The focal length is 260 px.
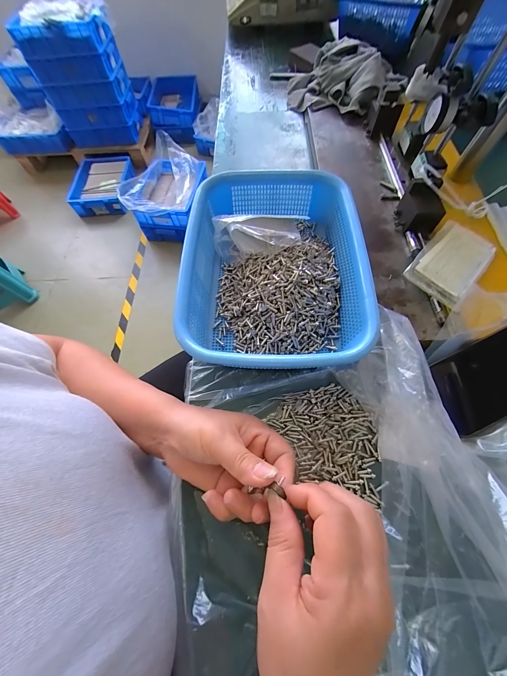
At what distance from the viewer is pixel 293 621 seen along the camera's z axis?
0.14 m

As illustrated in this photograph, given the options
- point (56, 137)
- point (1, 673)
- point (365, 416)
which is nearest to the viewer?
point (1, 673)

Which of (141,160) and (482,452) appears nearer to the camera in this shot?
(482,452)

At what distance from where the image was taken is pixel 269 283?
1.041ft

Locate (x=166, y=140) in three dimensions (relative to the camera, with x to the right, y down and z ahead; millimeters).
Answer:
(-458, -1034, 1351)

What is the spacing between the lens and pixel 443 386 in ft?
2.37

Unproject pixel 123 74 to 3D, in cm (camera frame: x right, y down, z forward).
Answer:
(-77.8, -157.2, 154.0)

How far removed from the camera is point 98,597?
15.0 centimetres

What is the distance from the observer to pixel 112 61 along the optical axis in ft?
4.74

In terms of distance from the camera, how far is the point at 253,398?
0.29 metres

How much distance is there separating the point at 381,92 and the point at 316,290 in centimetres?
41.7

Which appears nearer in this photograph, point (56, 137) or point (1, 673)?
point (1, 673)

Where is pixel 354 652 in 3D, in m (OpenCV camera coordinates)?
(0.049, 0.152, 0.125)

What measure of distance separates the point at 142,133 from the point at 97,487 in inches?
88.27

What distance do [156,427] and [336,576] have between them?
0.18 meters

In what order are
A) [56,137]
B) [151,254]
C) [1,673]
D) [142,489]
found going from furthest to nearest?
[56,137] → [151,254] → [142,489] → [1,673]

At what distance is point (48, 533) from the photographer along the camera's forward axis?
0.15 meters

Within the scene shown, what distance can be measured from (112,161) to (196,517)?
2146 millimetres

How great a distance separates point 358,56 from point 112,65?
66.29 inches

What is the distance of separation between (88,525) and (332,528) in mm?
156

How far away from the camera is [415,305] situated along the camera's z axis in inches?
12.73

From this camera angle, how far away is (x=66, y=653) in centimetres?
12.8

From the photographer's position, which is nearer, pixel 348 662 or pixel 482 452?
pixel 348 662
